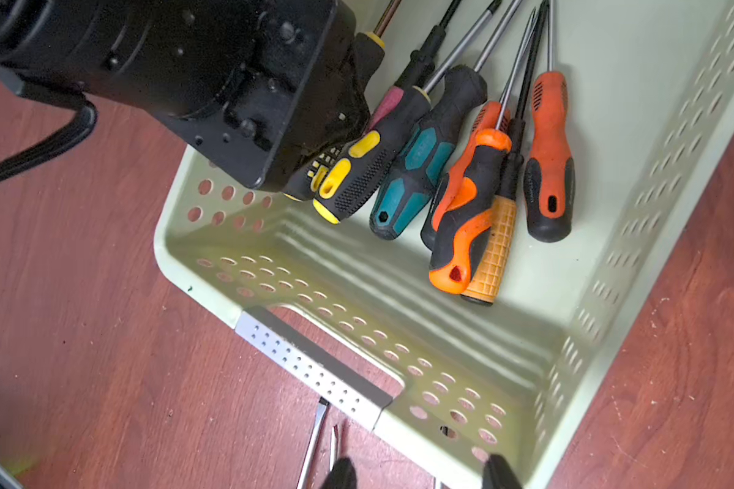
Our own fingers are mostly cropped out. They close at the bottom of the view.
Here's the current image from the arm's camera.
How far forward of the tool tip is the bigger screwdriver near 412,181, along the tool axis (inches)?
6.1 inches.
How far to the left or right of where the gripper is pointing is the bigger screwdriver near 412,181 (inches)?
0.4 inches to the left.
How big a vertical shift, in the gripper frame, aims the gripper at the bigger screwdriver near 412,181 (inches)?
0.7 inches up.
